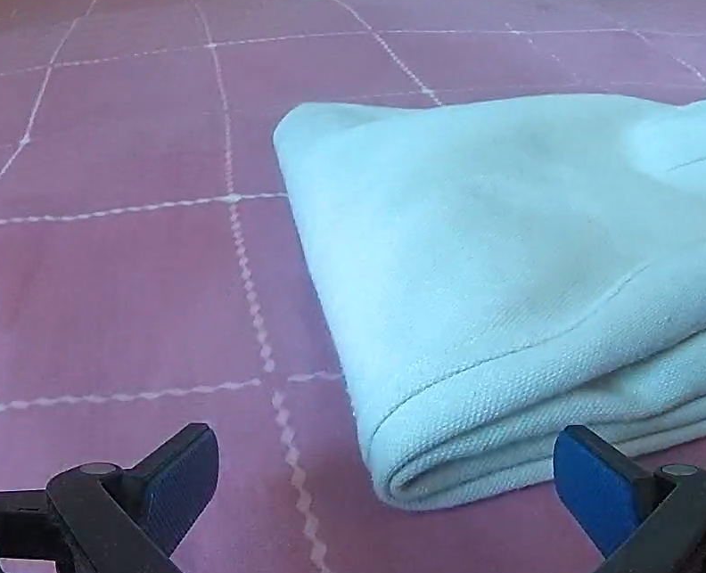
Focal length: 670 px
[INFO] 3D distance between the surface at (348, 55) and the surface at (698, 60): 0.45 m
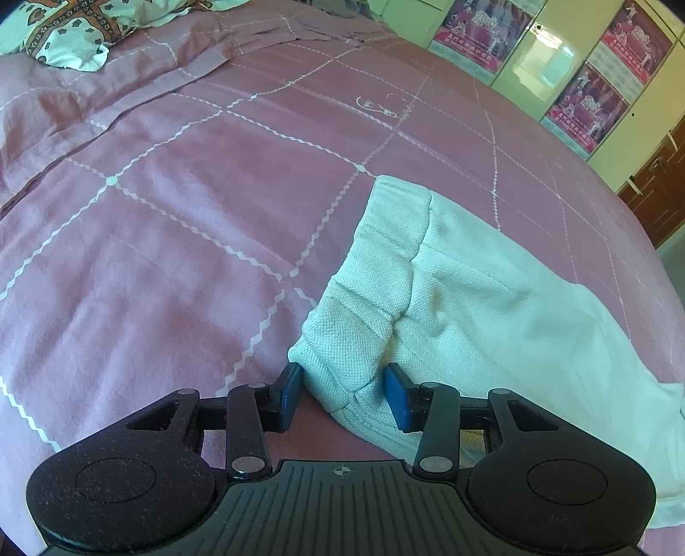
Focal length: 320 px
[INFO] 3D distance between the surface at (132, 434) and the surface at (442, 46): 1.92 m
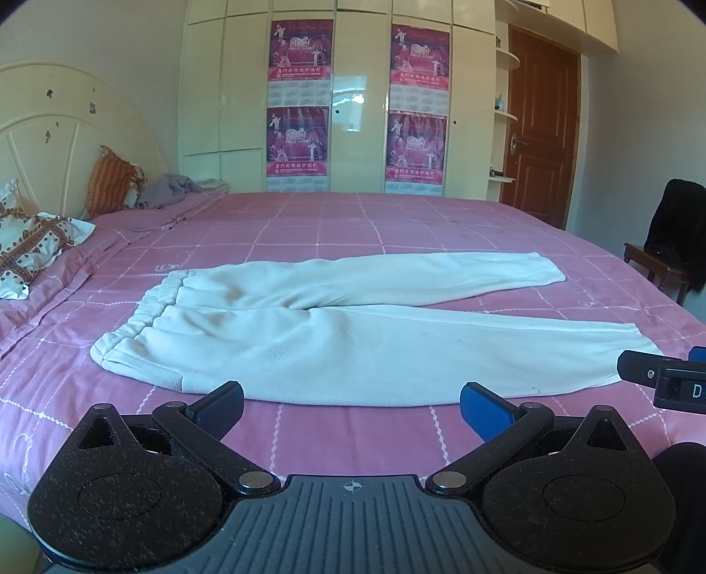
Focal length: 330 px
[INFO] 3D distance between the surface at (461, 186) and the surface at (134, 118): 2.04 m
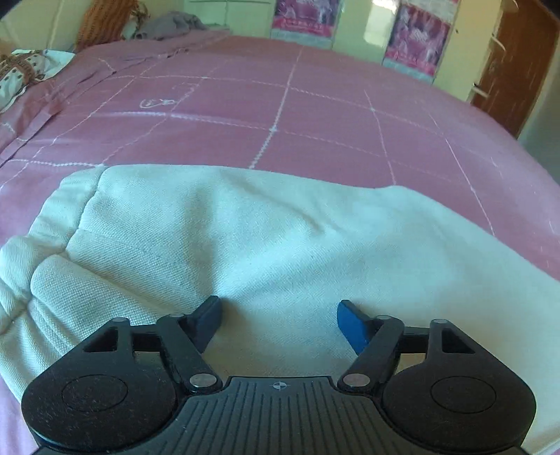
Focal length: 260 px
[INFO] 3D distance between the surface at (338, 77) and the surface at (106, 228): 0.56 m
